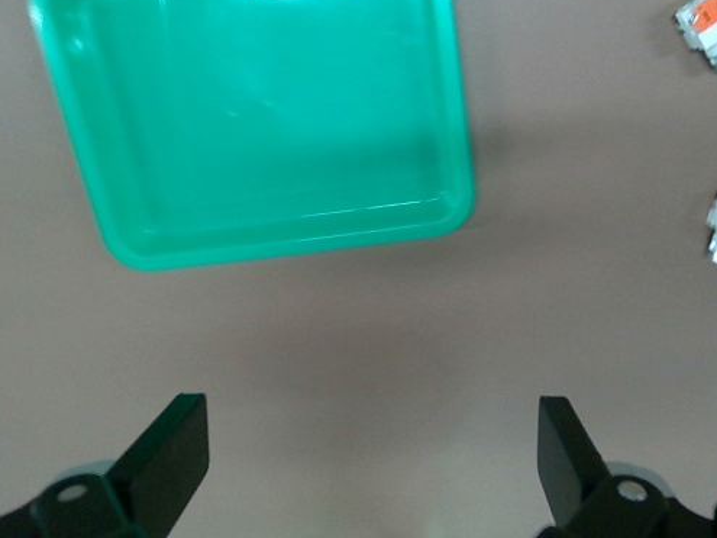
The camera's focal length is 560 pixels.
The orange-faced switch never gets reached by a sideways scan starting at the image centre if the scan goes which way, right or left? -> left
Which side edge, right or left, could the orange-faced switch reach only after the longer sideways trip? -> left
